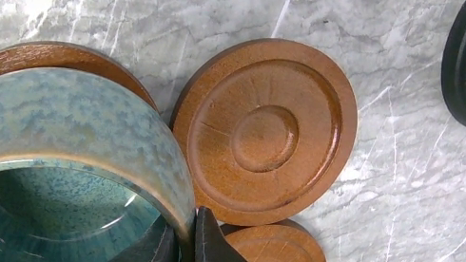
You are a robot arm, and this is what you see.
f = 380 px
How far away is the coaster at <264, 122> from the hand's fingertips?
85 mm
